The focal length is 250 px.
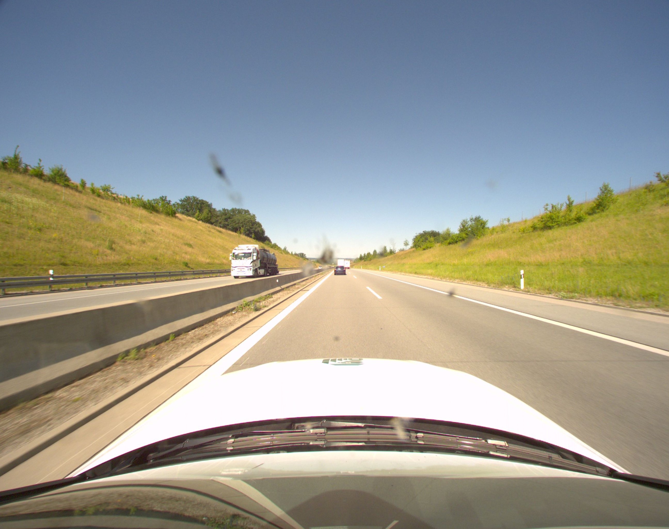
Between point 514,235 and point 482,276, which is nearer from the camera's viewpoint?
point 482,276

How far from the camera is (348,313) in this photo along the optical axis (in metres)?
7.85

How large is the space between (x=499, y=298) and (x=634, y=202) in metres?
19.1

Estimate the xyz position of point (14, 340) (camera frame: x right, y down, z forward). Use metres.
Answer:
(-3.66, 0.87, 2.82)

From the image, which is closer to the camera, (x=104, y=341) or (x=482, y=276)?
(x=104, y=341)

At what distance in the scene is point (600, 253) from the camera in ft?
46.6

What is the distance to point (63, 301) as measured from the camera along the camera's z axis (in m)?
10.5

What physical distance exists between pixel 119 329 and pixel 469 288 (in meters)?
16.0

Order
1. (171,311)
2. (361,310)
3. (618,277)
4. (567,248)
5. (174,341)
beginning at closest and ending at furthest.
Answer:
(174,341) → (171,311) → (361,310) → (618,277) → (567,248)

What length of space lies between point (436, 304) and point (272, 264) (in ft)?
98.6

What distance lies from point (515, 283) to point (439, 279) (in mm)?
9619

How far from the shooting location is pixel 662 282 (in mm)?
9184

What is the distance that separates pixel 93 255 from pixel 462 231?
50.7m

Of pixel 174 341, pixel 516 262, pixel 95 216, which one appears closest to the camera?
pixel 174 341

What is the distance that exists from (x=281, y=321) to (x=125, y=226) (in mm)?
41209

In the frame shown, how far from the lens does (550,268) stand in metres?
15.2

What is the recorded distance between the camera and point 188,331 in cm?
561

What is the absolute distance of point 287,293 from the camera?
1361 cm

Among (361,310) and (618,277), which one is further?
(618,277)

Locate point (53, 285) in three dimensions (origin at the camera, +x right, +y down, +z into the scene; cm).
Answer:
(-1696, 132, 1484)

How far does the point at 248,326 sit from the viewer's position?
21.3 ft

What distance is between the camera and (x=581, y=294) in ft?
35.2

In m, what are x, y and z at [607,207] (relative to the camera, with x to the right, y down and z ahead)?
(23.10, -4.74, 21.57)
